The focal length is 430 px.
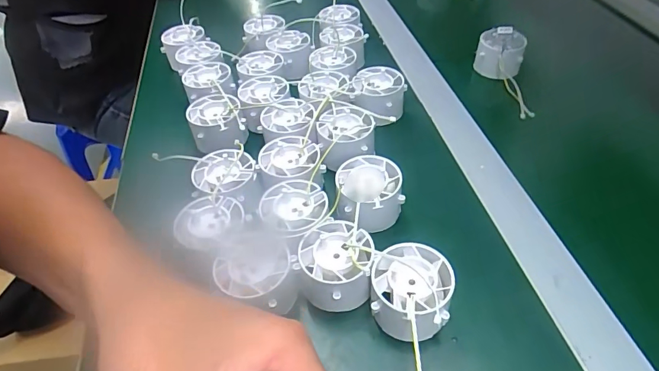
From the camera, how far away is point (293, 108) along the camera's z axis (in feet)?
1.274

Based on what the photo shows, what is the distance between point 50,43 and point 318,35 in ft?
1.797

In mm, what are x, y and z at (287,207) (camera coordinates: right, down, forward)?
(-30, 16, 310)

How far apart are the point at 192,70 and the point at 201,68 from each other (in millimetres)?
11

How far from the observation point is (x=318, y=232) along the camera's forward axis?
0.286m

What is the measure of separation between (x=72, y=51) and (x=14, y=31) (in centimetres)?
10.3

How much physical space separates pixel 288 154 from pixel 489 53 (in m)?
0.264

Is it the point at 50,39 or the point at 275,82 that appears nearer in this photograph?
the point at 275,82

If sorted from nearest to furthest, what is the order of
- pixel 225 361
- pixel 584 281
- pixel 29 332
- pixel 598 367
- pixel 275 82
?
pixel 225 361 → pixel 598 367 → pixel 584 281 → pixel 275 82 → pixel 29 332

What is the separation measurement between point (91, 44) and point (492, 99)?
2.226ft

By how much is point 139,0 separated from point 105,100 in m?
0.221

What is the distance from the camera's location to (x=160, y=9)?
0.693 metres

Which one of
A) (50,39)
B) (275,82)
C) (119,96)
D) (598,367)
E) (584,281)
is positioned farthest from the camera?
(119,96)

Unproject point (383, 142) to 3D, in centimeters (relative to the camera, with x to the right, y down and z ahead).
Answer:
(5.3, -4.1, 41.2)

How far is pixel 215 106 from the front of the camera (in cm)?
39.7

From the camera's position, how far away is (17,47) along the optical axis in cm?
76.6

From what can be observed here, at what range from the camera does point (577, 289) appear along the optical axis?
11.24 inches

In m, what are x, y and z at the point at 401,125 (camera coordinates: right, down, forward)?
(0.070, -0.059, 0.417)

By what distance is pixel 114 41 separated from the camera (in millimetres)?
759

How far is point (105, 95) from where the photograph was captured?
81.3 cm

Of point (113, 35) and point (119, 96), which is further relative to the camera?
point (119, 96)

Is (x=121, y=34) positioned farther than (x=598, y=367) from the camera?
Yes

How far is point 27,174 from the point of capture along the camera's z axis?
26.9cm
